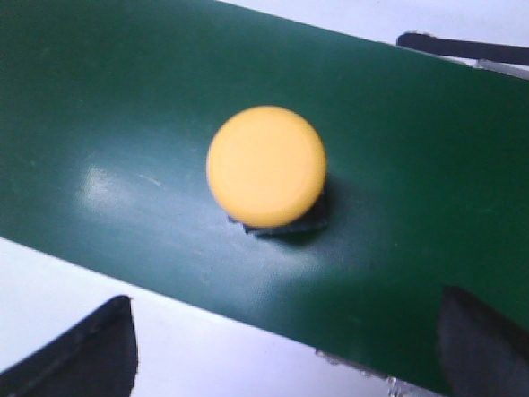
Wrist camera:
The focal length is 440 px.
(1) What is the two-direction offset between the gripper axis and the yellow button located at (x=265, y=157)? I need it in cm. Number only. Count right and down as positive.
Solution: -0.9, -3.6
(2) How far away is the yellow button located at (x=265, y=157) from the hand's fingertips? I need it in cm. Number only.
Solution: 5.3
